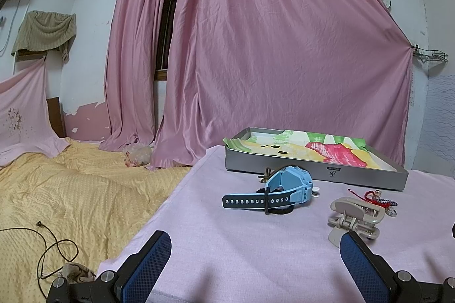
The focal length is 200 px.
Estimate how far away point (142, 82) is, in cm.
118.1
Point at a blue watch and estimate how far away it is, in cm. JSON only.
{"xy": [296, 179], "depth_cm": 25.5}
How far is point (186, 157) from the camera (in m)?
0.930
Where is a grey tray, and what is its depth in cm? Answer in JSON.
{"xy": [238, 160], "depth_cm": 33.5}
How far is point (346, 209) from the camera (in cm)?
19.5
